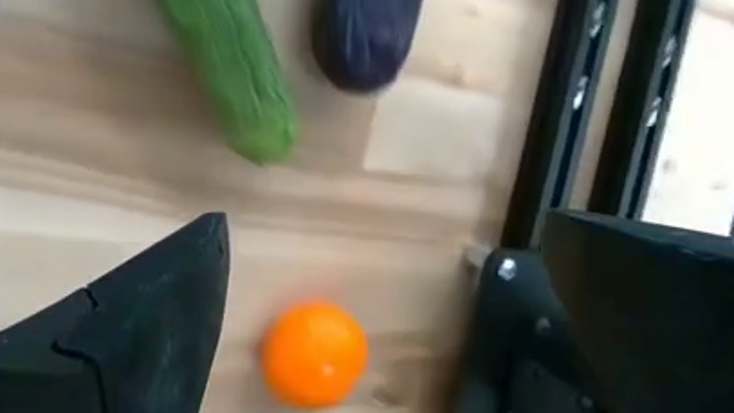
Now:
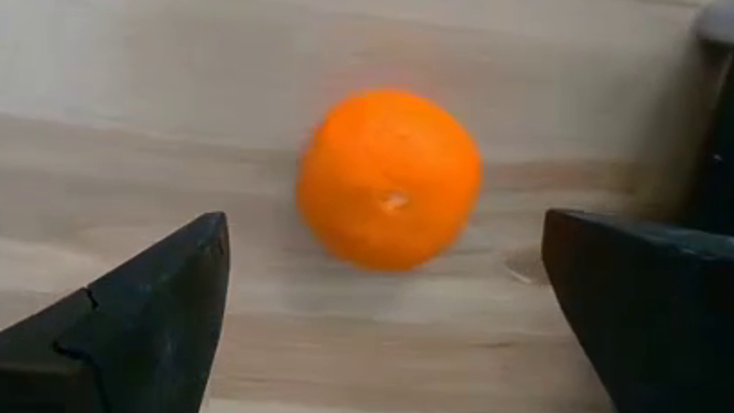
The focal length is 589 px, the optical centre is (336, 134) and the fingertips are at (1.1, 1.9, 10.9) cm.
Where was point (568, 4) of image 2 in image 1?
[404, 249]
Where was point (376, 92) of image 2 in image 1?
[310, 303]
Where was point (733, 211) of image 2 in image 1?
[485, 359]
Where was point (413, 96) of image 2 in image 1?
[329, 303]
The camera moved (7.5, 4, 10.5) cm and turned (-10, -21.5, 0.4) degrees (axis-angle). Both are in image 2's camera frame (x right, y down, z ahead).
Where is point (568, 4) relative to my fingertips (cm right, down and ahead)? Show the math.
Same point in image 1: (404, 249)
Lens distortion: small
Without the rotation = (404, 249) rotated by (10, 21.5, -0.4) degrees = (647, 150)
Parallax in y = 150 − 4 = 146 px
Pixels from centre = 150 − 134 = 16 px
Depth = (focal length × move down − pixels from centre × move ahead) ÷ parallax = (589 × 4 − 16 × 10.5) ÷ 146 = (2356 − 168) ÷ 146 = 2188 ÷ 146 = 15.0 cm
Right of the camera = (x − centre x) × depth ÷ focal length = (568 − 336) × 15.0 ÷ 589 = 5.9 cm
Down from the camera = (y − centre y) × depth ÷ focal length = (4 − 134) × 15.0 ÷ 589 = -3.3 cm
From the fingertips = (right, down, depth) − fingertips = (5.9, -3.3, 15.0) − (1.1, 1.9, 10.9) = (4.8, -5.2, 4.1) cm
Would the fingertips close on that exact spot? no
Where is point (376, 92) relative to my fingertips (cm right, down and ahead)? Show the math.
Same point in image 1: (310, 303)
Lens distortion: small
Without the rotation = (310, 303) rotated by (10, 21.5, -0.4) degrees = (537, 200)
Parallax in x = 537 − 376 = 161 px
Pixels from centre = 537 − 336 = 201 px
Depth = (focal length × move right − pixels from centre × move ahead) ÷ parallax = (589 × 7.5 − 201 × 10.5) ÷ 161 = (4417.5 − 2110.5) ÷ 161 = 2307 ÷ 161 = 14.3 cm
Right of the camera = (x − centre x) × depth ÷ focal length = (376 − 336) × 14.3 ÷ 589 = 1.0 cm
Down from the camera = (y − centre y) × depth ÷ focal length = (92 − 134) × 14.3 ÷ 589 = -1.0 cm
From the fingertips = (right, down, depth) − fingertips = (1.0, -1.0, 14.3) − (1.1, 1.9, 10.9) = (-0.1, -2.9, 3.4) cm
Would the fingertips close on that exact spot? no
